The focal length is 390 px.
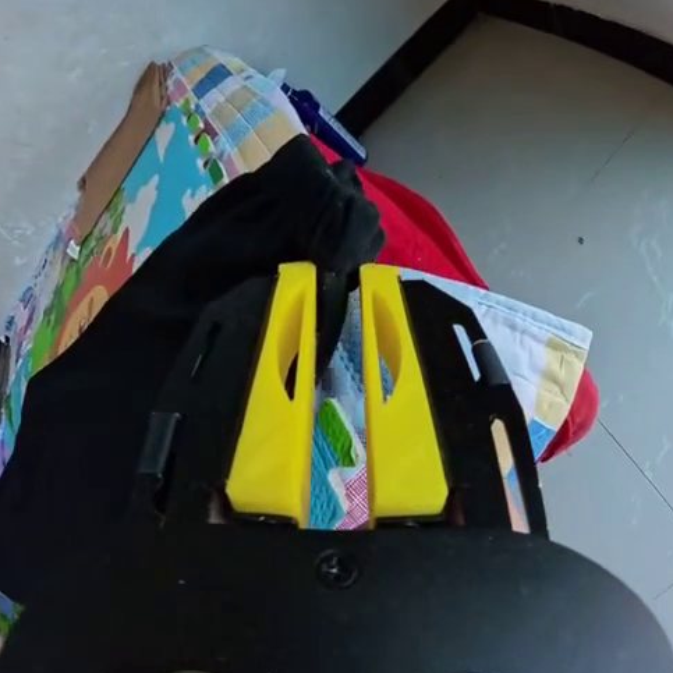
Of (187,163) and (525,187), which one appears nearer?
(187,163)

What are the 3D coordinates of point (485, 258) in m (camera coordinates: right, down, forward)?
(0.397, -0.197, 0.983)

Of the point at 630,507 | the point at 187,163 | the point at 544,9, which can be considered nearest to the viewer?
the point at 187,163

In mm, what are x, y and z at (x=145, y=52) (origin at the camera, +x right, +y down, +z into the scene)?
(-544, -763, 823)

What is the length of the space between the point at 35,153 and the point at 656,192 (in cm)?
171.4

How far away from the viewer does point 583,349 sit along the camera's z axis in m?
0.274

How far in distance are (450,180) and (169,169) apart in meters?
0.839

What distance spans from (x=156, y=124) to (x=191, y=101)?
4.21 inches

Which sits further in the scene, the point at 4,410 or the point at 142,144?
the point at 4,410

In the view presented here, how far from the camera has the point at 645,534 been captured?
25.06 inches

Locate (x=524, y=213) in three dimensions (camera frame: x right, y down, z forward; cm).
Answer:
(50.4, -31.1, 93.8)

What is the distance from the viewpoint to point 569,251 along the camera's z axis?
0.852 metres

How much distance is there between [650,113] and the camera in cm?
75.0

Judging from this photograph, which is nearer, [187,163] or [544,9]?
[187,163]

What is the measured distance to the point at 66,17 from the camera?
640 millimetres

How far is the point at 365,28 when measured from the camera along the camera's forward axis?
3.429 feet

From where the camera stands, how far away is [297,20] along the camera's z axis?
93.9cm

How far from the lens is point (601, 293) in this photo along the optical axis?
79.3 cm

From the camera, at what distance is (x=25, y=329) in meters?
1.089

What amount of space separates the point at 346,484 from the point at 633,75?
1311mm

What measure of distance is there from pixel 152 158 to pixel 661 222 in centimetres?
114.6

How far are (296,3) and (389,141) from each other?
1.879 ft

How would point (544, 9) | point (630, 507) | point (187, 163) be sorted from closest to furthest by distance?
point (187, 163), point (630, 507), point (544, 9)
